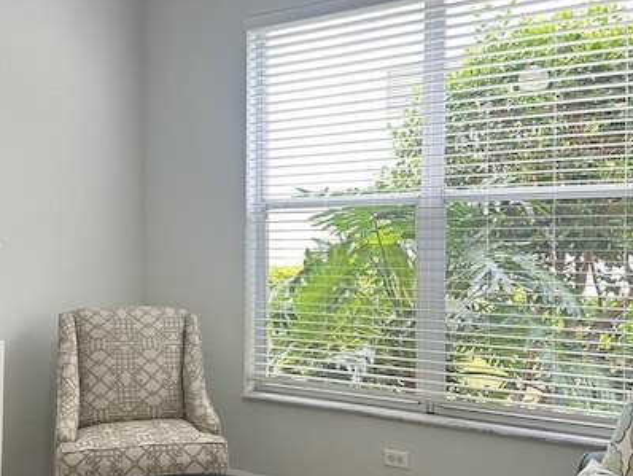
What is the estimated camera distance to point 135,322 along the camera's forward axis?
3119 mm

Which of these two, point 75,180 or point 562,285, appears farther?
point 75,180

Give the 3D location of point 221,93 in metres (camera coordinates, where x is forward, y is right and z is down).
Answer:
(3.53, -0.49, -0.74)

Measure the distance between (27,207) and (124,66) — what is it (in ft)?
3.31

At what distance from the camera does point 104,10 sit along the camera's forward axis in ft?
11.6

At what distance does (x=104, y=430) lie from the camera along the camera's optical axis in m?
2.76

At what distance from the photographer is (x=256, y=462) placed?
341cm

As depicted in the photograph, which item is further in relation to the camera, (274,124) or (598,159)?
(274,124)

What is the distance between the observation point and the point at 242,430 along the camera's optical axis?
3.46m

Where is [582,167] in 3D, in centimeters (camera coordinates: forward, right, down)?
(277, 102, -27)

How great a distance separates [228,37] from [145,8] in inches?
23.7

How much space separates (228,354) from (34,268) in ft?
3.46

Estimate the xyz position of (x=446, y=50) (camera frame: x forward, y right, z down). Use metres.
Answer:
(3.02, 0.55, -0.80)

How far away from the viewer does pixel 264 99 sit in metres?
3.46

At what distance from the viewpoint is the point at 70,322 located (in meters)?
2.99

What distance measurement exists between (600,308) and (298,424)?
1439mm

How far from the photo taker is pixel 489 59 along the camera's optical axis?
294 cm

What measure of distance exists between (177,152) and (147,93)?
398 millimetres

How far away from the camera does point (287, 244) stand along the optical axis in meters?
3.41

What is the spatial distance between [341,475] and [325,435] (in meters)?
0.19
